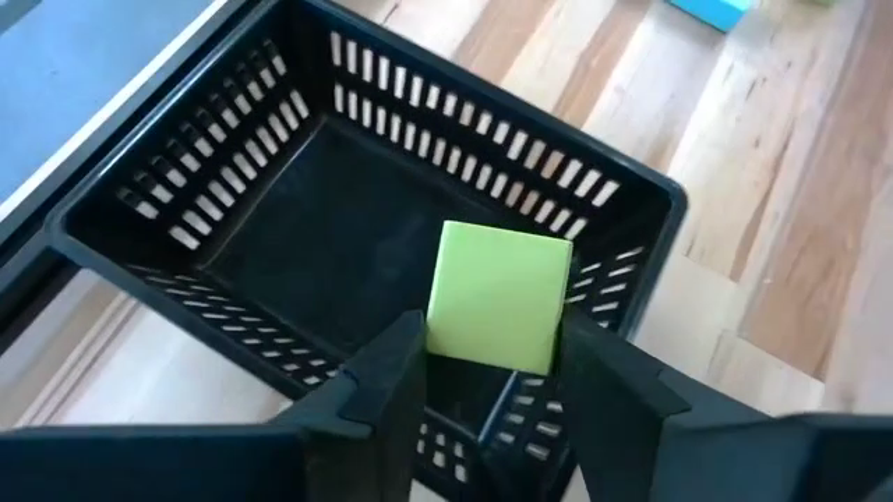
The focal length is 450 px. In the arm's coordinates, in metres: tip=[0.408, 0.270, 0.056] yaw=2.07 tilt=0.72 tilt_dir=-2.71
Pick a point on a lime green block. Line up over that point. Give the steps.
Lime green block: at (498, 290)
Spot straight below the gripper: (491, 334)
Offset right in the picture ≈ -0.001 m
Offset up in the picture ≈ 0.006 m
Picture right, in the arm's axes = (cos(yaw), sin(yaw)) = (cos(2.07), sin(2.07)) = (-0.479, 0.878)
Picture up, in the arm's axes = (-sin(yaw), cos(yaw)) = (-0.878, -0.479)
Move = offset right × picture right + offset up × picture up = -0.001 × (-0.479, 0.878) + 0.006 × (-0.878, -0.479) = (-0.005, -0.004) m
New position = tip + move = (0.408, 0.270) + (-0.005, -0.004) = (0.403, 0.266) m
Length of the move = √((-0.005)² + (-0.004)²) = 0.006 m
Lined up to begin with (within 0.02 m)? 0.006 < 0.02, so yes
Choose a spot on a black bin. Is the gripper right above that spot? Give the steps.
Black bin: at (461, 133)
Spot straight below the gripper: (491, 334)
Offset right in the picture ≈ -0.005 m
Offset up in the picture ≈ 0.078 m
Picture right, in the arm's axes = (cos(yaw), sin(yaw)) = (cos(2.07), sin(2.07)) = (-0.479, 0.878)
Picture up, in the arm's axes = (-sin(yaw), cos(yaw)) = (-0.878, -0.479)
Move = offset right × picture right + offset up × picture up = -0.005 × (-0.479, 0.878) + 0.078 × (-0.878, -0.479) = (-0.066, -0.042) m
New position = tip + move = (0.408, 0.270) + (-0.066, -0.042) = (0.342, 0.228) m
Length of the move = √((-0.066)² + (-0.042)²) = 0.078 m
Lined up (within 0.02 m)? 0.078 ≥ 0.02, so no
